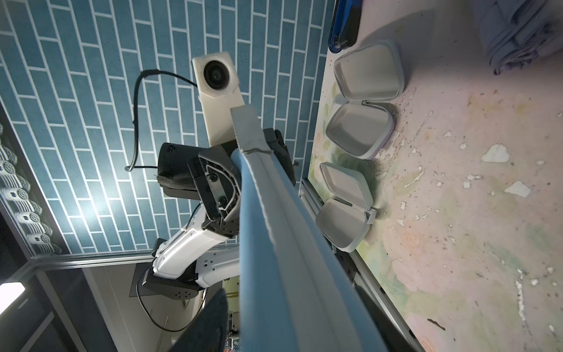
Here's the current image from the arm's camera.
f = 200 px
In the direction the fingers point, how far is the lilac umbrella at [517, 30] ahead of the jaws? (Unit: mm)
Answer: 121 mm
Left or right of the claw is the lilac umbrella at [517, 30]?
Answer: right
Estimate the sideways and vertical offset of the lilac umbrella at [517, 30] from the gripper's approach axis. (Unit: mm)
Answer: right: 176 mm and up: 118 mm
